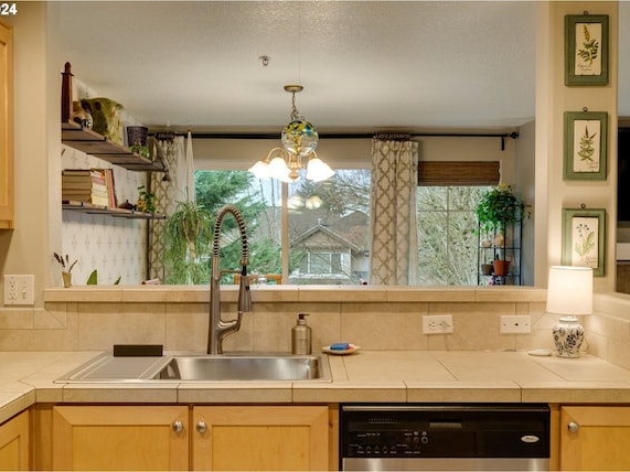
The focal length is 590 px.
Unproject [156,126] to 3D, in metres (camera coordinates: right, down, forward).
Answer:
(-1.69, -1.17, 6.33)

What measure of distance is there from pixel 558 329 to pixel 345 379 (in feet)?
2.85

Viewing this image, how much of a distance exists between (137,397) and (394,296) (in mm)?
1004

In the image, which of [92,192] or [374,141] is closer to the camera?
[92,192]

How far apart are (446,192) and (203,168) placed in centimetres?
268

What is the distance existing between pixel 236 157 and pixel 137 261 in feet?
4.98

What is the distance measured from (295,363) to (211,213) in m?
4.45

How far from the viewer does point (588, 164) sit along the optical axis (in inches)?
90.7

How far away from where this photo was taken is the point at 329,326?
2.28 meters

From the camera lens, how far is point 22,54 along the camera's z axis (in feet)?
7.43

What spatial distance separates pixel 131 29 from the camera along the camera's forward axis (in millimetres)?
3355

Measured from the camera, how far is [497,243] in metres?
6.19

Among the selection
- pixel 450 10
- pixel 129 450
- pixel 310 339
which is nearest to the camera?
pixel 129 450

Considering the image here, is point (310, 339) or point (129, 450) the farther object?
point (310, 339)

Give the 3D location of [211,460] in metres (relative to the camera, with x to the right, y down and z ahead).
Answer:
(-0.30, 0.66, 1.74)

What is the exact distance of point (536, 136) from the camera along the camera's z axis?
2.49 m

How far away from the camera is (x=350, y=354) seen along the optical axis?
2.19m

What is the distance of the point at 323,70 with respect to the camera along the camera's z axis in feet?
13.7

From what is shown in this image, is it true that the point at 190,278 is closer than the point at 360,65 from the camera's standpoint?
No

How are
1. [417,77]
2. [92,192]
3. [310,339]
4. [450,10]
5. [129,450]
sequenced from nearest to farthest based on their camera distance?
1. [129,450]
2. [310,339]
3. [450,10]
4. [92,192]
5. [417,77]

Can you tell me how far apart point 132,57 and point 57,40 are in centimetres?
152

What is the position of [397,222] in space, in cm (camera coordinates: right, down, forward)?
(88, -15, 629)

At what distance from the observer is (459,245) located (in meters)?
6.56
